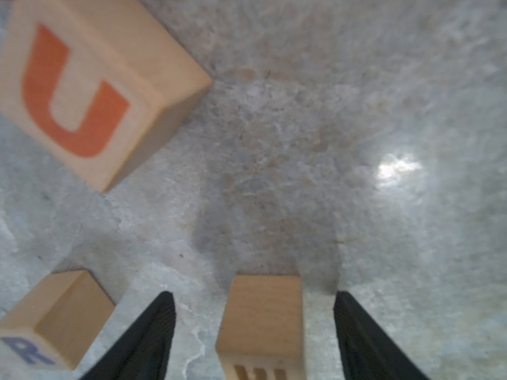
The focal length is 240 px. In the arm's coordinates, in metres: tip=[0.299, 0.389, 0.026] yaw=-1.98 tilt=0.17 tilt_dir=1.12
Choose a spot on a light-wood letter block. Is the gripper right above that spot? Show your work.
Light-wood letter block: pixel (261, 316)
Spot straight below the gripper: (260, 303)
Offset right in the picture ≈ 0.002 m
Offset up in the picture ≈ 0.004 m
Picture right, in the arm's axes = (cos(yaw), sin(yaw)) = (cos(-1.98), sin(-1.98)) = (-0.398, -0.917)
Picture up, in the arm's axes = (-sin(yaw), cos(yaw)) = (0.917, -0.398)
Move = offset right × picture right + offset up × picture up = 0.002 × (-0.398, -0.917) + 0.004 × (0.917, -0.398) = (0.003, -0.003) m
Goal = tip + move = (0.299, 0.389) + (0.003, -0.003) = (0.302, 0.386) m
Length of the move = √(0.003² + (-0.003)²) = 0.004 m
Lined up (within 0.02 m)? 0.004 < 0.02, so yes
